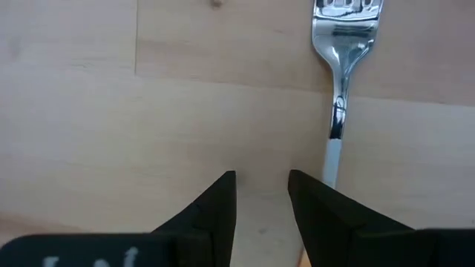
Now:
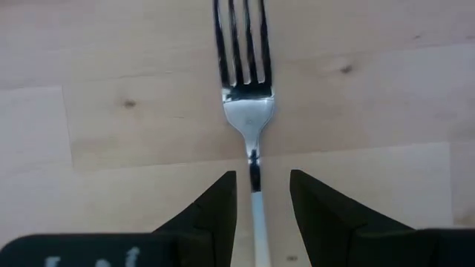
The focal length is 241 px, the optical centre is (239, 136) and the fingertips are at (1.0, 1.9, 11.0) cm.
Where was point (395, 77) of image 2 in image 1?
out of view
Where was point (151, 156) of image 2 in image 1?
[225, 73]
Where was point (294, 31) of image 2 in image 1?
out of view
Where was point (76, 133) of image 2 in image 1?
[147, 31]
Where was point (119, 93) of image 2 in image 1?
out of view
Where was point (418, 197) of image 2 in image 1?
out of view
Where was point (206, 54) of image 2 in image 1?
out of view
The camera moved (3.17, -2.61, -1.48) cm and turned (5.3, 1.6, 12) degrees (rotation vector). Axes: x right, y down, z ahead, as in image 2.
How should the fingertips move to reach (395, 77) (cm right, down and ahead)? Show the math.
In image 1: out of view, so can't triangulate
Estimated depth ~ 11.4 cm
Right of the camera = (x - centre x) * depth / focal length = (395 - 239) * 11.4 / 241 = 7.4 cm
Down from the camera = (y - centre y) * depth / focal length = (77 - 136) * 11.4 / 241 = -2.8 cm
Offset = (right, down, depth) - fingertips = (7.4, -2.8, 11.4) - (1.0, 1.9, 11.0) = (6.4, -4.7, 0.4) cm
If I closed now, would that point be between the fingertips? no
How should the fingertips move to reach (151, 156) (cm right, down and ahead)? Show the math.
In image 1: (225, 73)
Lens distortion: small
Without the rotation = (225, 73) rotated by (-5.3, -1.6, -12) degrees = (208, 101)
Disparity in x = 208 - 151 = 57 px
Pixels from centre = 208 - 239 = -31 px
Depth = (focal length * move right - pixels from centre * move ahead) / disparity = (241 * 3.17 - (-31) * (-1.48)) / 57 = (763.97 - 45.88) / 57 = 718.09 / 57 = 12.6 cm
Right of the camera = (x - centre x) * depth / focal length = (151 - 239) * 12.6 / 241 = -4.6 cm
Down from the camera = (y - centre y) * depth / focal length = (156 - 136) * 12.6 / 241 = 1.0 cm
Offset = (right, down, depth) - fingertips = (-4.6, 1.0, 12.6) - (1.0, 1.9, 11.0) = (-5.6, -0.9, 1.6) cm
If I closed now, would that point be between the fingertips? no
